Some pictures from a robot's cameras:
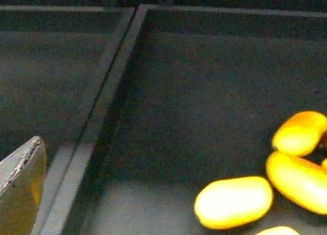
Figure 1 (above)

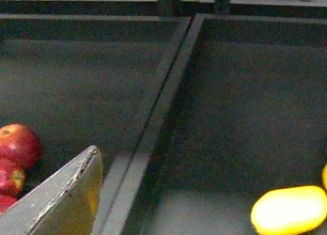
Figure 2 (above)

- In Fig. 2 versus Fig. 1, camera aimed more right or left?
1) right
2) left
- 2) left
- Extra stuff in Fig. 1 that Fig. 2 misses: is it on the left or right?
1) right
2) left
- 1) right
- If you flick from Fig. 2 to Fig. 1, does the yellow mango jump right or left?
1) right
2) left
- 2) left
